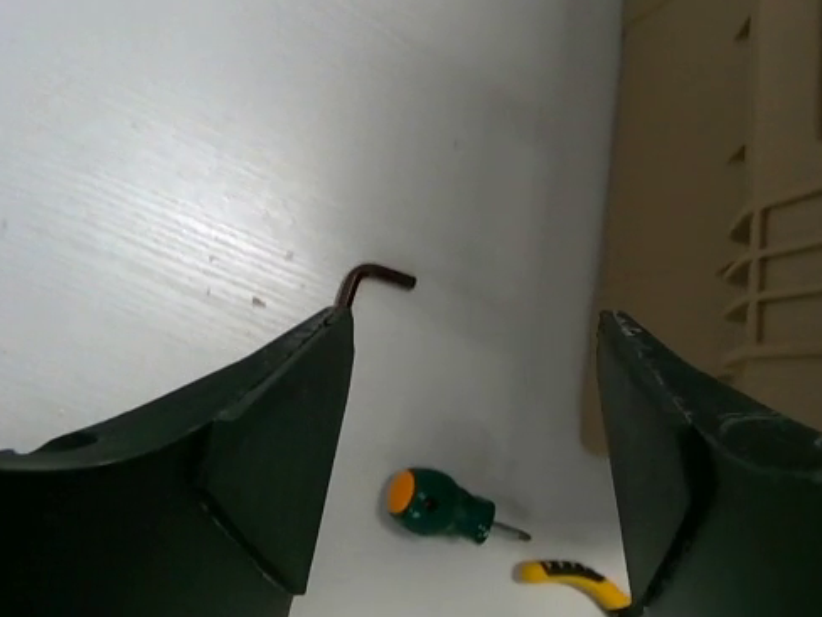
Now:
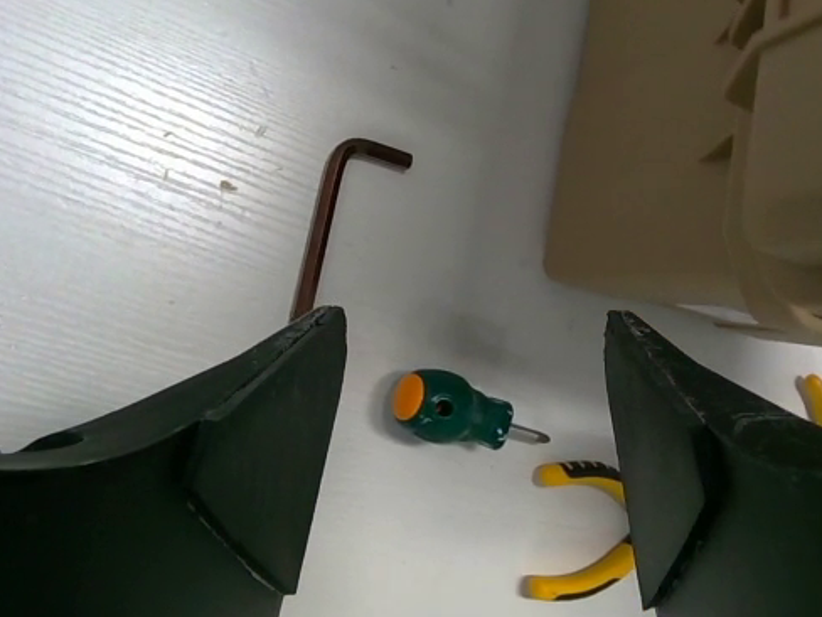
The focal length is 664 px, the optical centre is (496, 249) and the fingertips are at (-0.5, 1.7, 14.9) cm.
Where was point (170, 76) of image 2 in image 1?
[219, 211]
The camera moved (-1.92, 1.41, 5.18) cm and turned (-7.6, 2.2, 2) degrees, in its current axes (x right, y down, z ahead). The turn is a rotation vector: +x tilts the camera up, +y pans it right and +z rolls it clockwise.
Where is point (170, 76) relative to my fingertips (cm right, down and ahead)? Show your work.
Match in image 1: (219, 211)
Lens distortion: small
Corrected for the turn = (219, 211) rotated by (7.6, -2.2, -2) degrees = (181, 131)
Disparity in y = 131 - 76 = 55 px
Pixels from centre = 131 - 249 = -118 px
Depth = (focal length × move down - pixels from centre × move ahead) / disparity = (664 × 1.41 - (-118) × 5.18) / 55 = (936.24 - (-611.24)) / 55 = 1547.48 / 55 = 28.1 cm
Right of the camera ≈ -14.0 cm
Down from the camera ≈ -7.4 cm
From the fingertips = (right, down, depth) - fingertips = (-14.0, -7.4, 28.1) - (-0.5, 1.7, 14.9) = (-13.5, -9.1, 13.2) cm
Between the fingers? no
